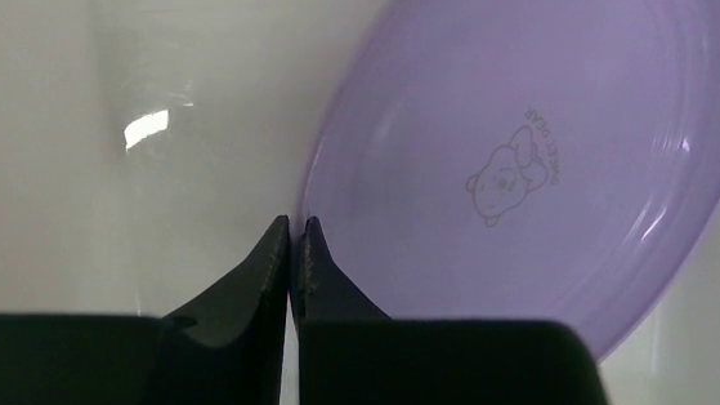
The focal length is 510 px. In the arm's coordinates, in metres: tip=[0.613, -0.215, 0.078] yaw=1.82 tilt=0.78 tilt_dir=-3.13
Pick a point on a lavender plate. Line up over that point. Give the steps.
Lavender plate: pixel (521, 159)
Where the gripper would land: (274, 195)
Gap right in the picture ≈ 0.088 m
Gap up in the picture ≈ 0.015 m
Picture right, in the arm's axes = (cos(yaw), sin(yaw)) = (cos(1.82), sin(1.82)) = (-0.247, 0.969)
Picture up, in the arm's axes = (-sin(yaw), cos(yaw)) = (-0.969, -0.247)
Move = gap right · picture right + gap up · picture up = 0.088 · (-0.247, 0.969) + 0.015 · (-0.969, -0.247) = (-0.036, 0.082) m
Target = tip + move = (0.613, -0.215) + (-0.036, 0.082) = (0.577, -0.133) m
Length of the move = √((-0.036)² + 0.082²) = 0.090 m
Lined up before the move (within 0.02 m)? 0.090 ≥ 0.02, so no
